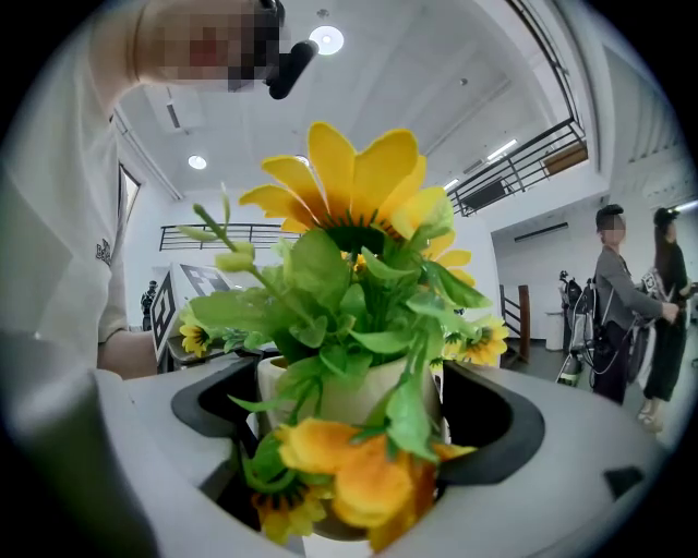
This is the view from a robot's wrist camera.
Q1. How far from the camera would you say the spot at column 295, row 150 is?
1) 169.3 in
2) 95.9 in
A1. 1

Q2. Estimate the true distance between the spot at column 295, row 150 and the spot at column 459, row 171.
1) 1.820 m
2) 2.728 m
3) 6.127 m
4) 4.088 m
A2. 3

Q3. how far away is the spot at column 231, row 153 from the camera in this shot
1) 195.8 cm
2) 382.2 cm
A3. 2

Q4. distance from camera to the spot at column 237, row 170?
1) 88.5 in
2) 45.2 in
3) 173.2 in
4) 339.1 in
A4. 3

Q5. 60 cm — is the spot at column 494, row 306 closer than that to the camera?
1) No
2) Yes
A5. 1

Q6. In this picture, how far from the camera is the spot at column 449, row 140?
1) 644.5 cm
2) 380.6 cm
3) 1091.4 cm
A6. 2

